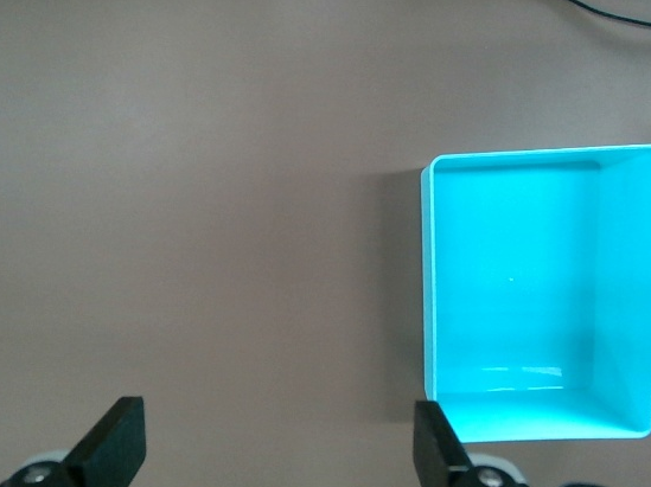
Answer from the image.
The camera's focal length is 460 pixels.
[INFO] the surface at x=339, y=151 depth from viewpoint: 573 mm
[INFO] the surface at x=453, y=480 depth from viewpoint: 112 mm
[INFO] the surface at x=126, y=420 depth from viewpoint: 134 mm
[INFO] the surface at x=331, y=393 depth from viewpoint: 616 mm
